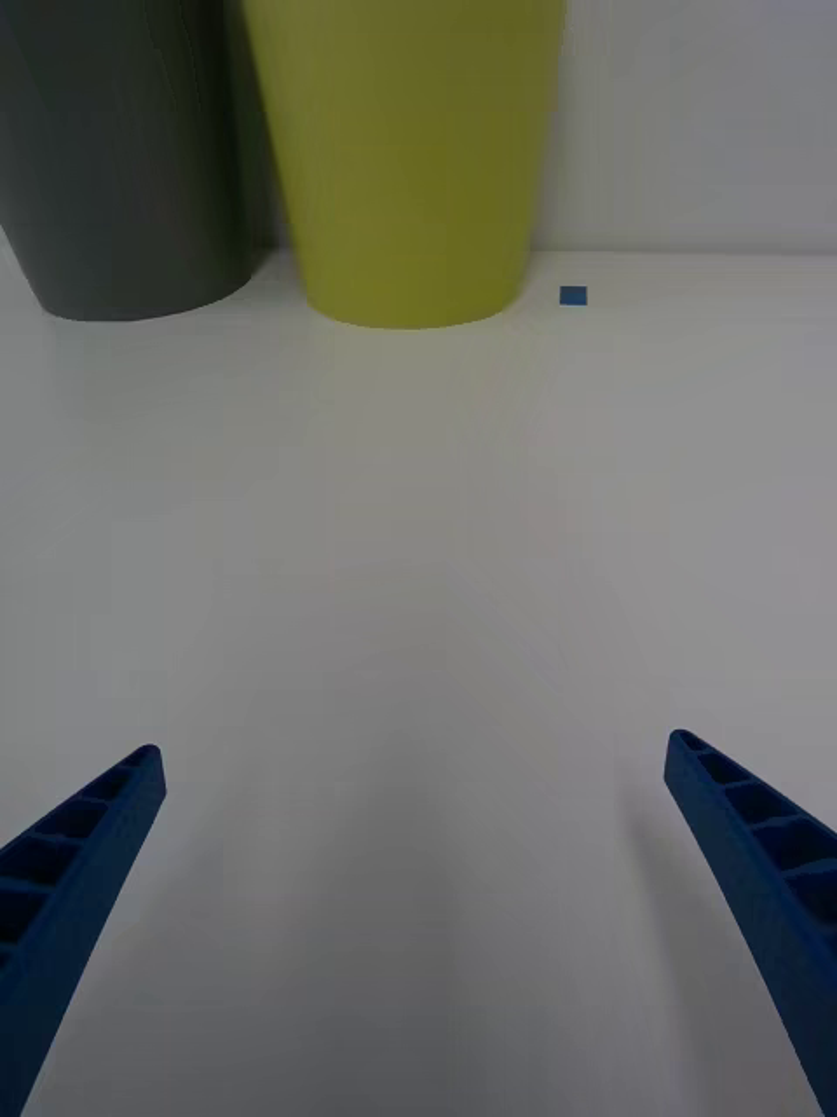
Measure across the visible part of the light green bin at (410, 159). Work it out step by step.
Real size ≈ 16.1 cm
Edges: (278, 164), (541, 164)
Size in pixels = 541 - 278 = 263 px
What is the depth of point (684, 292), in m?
0.48
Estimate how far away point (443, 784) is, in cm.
18.9
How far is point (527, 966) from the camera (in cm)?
15.3
